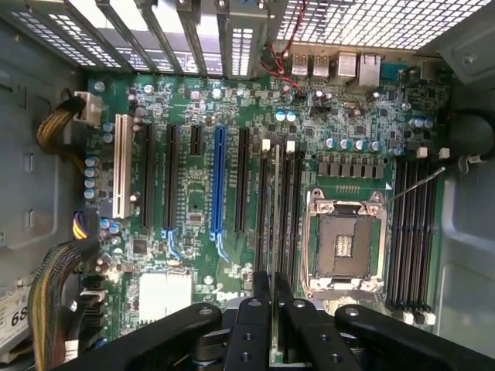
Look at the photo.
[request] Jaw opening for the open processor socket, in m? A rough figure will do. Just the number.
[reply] 0.08
